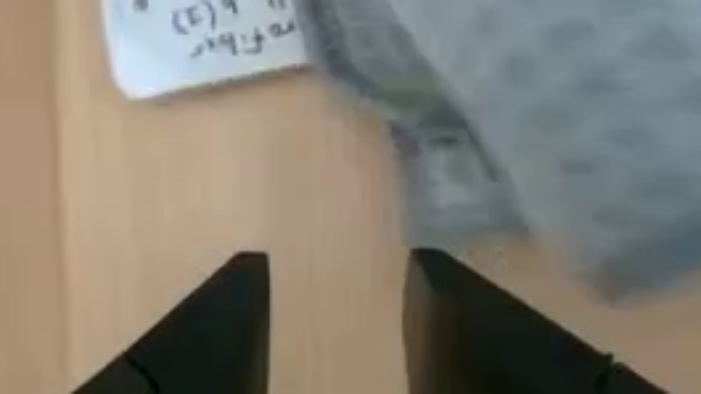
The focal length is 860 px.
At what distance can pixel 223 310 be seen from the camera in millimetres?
84

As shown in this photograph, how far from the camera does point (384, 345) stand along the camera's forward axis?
0.517ft

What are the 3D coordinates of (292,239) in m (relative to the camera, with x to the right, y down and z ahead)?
(-0.011, 0.008, 0.160)

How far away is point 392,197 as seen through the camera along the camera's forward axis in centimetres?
15.9

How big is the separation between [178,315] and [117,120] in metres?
0.091

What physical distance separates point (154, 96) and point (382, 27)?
0.046 metres

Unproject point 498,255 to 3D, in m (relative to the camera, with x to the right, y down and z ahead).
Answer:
(0.026, 0.010, 0.157)

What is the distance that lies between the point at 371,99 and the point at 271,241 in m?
0.032

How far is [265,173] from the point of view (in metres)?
0.161

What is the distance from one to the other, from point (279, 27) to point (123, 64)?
3.2cm

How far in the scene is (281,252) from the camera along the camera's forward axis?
0.160m

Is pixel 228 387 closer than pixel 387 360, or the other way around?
pixel 228 387

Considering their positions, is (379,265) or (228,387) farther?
(379,265)

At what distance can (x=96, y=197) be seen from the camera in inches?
6.42

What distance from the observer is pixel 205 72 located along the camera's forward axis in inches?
6.37

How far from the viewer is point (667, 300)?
15.4cm

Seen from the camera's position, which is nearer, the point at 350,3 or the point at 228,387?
the point at 228,387

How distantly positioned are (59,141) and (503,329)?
0.111 meters

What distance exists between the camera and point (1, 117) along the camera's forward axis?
0.166 m

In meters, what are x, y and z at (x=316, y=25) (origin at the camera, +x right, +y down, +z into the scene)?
(-0.007, -0.032, 0.159)

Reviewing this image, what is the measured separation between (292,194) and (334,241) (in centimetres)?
1.2
